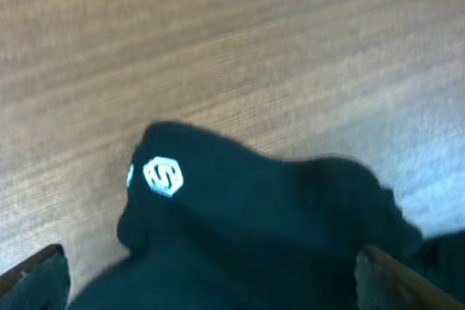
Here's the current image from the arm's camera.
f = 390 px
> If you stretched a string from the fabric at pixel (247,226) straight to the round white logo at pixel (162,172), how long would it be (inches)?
roughly 2.0 in
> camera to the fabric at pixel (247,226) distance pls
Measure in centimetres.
roughly 19.5 cm
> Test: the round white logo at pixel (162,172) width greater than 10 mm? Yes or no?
yes
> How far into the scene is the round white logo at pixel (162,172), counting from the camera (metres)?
roughly 0.196 m
